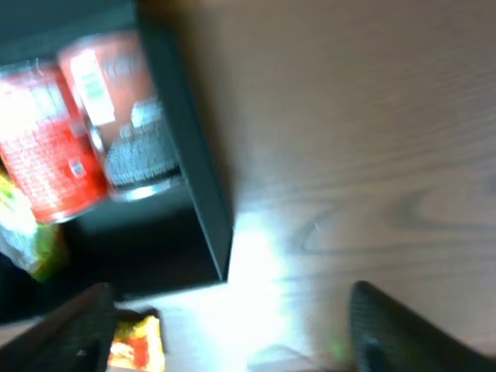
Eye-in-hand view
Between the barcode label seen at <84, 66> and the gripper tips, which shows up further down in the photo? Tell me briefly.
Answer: In the photo, the gripper tips appear further down.
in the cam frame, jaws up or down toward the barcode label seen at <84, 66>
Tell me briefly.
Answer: Up, toward the barcode label seen at <84, 66>.
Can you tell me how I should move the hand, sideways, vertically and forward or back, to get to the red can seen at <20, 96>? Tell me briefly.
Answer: Move the gripper 13.6 cm left, 3.3 cm up and 14.8 cm forward.
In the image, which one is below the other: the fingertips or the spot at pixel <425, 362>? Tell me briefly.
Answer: The spot at pixel <425, 362> appears below the fingertips in the image.
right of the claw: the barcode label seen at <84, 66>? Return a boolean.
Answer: False
